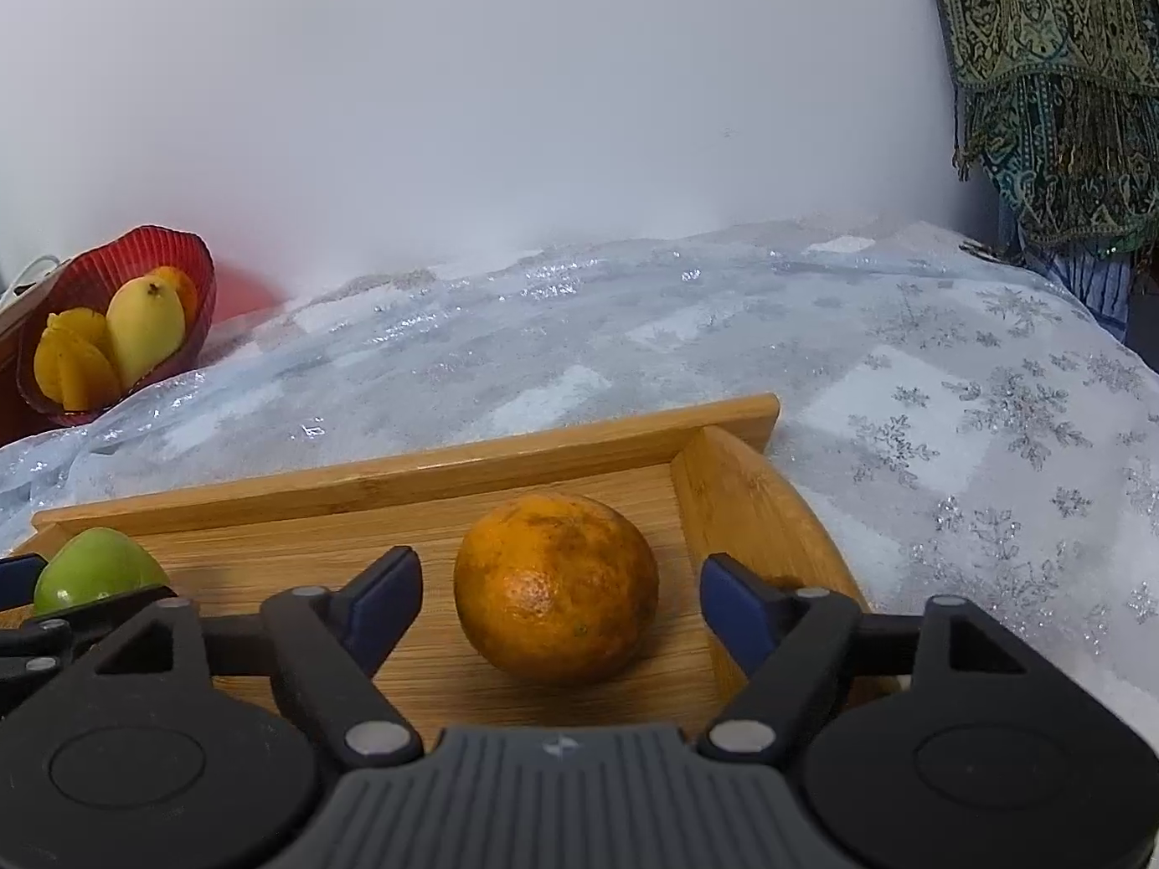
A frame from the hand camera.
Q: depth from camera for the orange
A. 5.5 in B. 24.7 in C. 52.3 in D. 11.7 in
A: A
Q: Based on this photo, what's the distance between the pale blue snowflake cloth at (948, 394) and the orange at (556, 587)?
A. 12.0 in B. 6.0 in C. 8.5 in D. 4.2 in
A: C
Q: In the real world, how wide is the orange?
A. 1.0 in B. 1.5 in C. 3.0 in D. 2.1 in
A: D
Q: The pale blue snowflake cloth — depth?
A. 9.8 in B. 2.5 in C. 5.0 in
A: A
